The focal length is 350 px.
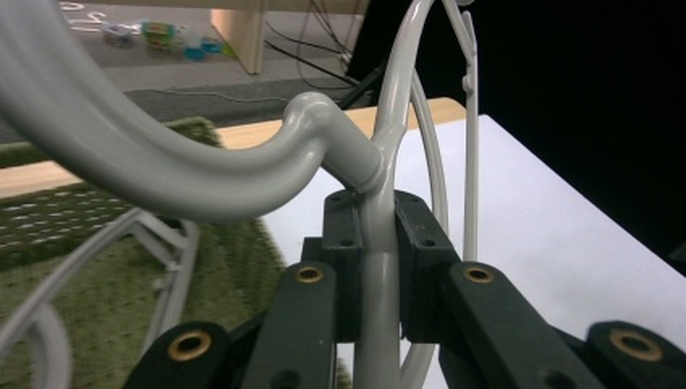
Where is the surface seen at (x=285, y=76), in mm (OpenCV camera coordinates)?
(-316, -647, 1926)

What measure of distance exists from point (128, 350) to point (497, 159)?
1.993 ft

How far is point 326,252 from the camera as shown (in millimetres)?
78

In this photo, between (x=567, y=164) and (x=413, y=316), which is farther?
(x=567, y=164)

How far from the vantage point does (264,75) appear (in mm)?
1886

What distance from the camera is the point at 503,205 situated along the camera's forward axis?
55.4cm

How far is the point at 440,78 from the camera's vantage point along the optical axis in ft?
4.759

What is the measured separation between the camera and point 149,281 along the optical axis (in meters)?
0.322

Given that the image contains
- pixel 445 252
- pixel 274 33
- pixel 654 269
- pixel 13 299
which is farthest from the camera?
pixel 274 33

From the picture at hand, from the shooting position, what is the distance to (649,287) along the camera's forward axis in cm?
51.2

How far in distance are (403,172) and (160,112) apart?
131.2 cm

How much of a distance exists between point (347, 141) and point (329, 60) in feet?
7.262

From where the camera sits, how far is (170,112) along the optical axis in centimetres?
149.7

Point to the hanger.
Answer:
(376,162)

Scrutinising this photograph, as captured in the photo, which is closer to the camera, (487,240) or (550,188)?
(487,240)

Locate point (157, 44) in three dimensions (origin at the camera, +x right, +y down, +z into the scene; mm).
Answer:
(-951, -770, 1786)

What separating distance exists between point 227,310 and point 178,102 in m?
1.472

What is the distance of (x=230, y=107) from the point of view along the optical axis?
162.1cm
